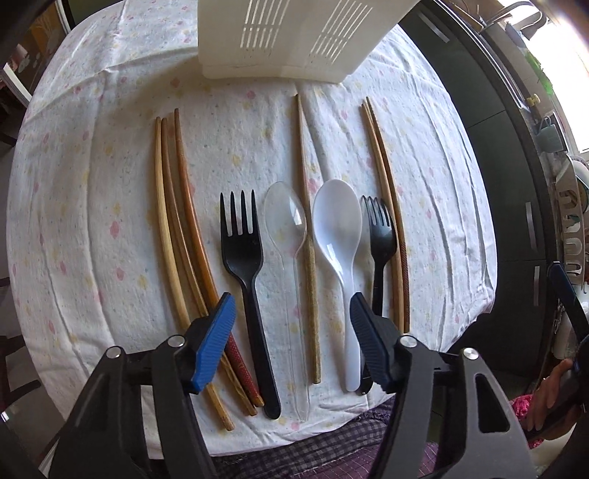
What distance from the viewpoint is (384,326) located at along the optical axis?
0.273 feet

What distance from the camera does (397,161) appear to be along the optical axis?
7.47 inches

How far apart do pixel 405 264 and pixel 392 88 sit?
0.203 meters

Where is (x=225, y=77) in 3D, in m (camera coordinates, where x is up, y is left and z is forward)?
(0.137, 0.057, 0.148)

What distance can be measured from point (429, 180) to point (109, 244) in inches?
11.37

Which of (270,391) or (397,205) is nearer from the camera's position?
(270,391)

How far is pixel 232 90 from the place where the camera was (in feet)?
0.489

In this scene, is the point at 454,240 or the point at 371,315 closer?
the point at 371,315

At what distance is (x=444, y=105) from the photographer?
238 mm

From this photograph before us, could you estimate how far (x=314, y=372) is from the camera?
0.493 feet

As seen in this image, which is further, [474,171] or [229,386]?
[474,171]

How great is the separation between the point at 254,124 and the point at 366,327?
0.153 metres

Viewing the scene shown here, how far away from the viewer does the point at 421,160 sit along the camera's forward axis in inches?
7.94

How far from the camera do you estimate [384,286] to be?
6.83 inches

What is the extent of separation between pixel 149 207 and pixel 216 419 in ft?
0.528

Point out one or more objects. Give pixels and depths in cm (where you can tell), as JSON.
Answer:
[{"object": "clear spoon", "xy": [286, 221]}, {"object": "single chopstick", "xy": [307, 228], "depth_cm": 15.8}, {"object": "white slotted utensil holder", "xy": [286, 37]}, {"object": "smaller black fork", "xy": [380, 235], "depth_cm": 16.3}, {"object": "white spoon", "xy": [339, 235], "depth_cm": 15.7}]

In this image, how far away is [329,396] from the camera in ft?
0.499

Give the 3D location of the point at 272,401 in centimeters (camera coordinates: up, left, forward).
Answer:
(-11.8, 1.5, 13.7)
